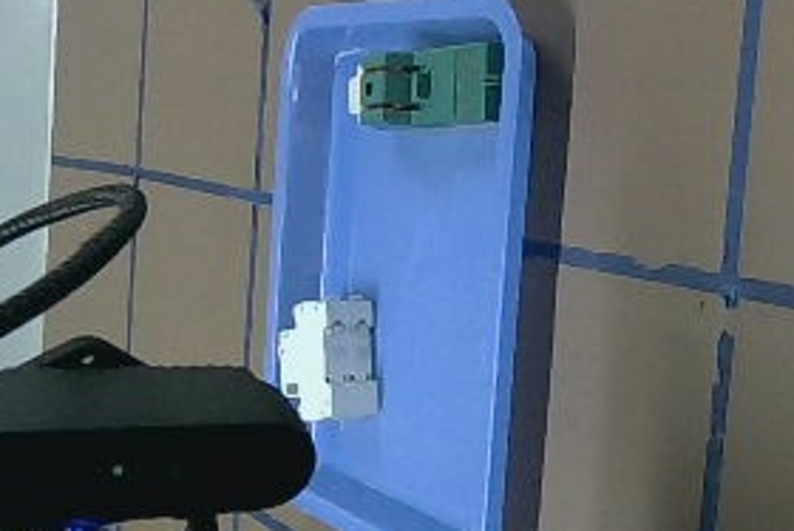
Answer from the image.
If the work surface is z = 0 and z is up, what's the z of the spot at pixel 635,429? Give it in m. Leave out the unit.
0.00
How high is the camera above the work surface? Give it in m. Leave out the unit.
0.46
